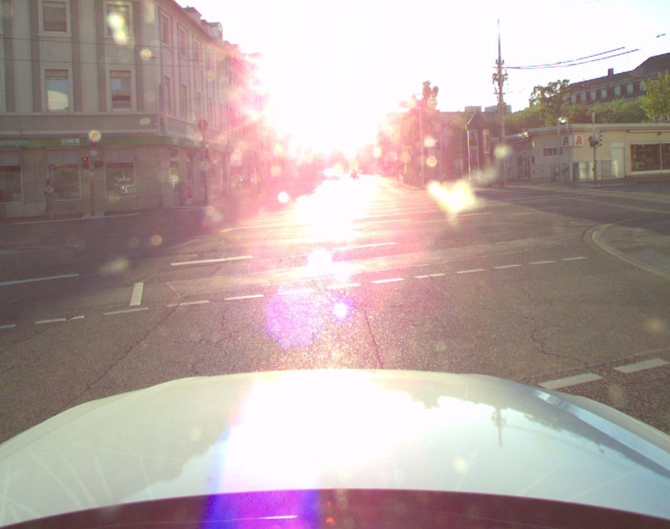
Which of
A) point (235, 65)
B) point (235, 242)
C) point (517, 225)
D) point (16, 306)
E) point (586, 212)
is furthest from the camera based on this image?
point (235, 65)

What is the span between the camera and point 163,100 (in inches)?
1008

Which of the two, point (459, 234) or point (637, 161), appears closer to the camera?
point (459, 234)

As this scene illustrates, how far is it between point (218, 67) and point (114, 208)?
1724cm

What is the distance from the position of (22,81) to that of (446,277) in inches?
964

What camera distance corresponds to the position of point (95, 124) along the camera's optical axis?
81.7ft

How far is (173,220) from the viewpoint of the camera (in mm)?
18975

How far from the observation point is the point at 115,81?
25.4 m

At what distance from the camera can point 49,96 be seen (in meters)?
24.4

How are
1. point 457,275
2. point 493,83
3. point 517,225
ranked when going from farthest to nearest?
point 493,83, point 517,225, point 457,275

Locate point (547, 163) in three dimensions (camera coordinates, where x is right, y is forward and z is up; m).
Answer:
(15.67, 38.69, 7.44)

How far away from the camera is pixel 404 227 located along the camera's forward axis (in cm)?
1359

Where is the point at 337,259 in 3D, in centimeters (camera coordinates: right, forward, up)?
(4, 935, 12)

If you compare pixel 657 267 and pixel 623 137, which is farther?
pixel 623 137

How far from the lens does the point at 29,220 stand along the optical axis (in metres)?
23.0

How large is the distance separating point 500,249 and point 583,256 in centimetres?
147

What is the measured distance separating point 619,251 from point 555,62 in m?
24.5

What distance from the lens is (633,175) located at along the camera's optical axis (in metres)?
39.0

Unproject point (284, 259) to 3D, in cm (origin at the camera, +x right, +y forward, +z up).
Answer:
(-90, 953, 13)

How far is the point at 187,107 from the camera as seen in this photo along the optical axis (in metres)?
31.1

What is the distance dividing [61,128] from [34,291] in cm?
2044

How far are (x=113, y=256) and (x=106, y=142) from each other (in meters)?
16.8

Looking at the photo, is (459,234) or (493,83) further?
(493,83)
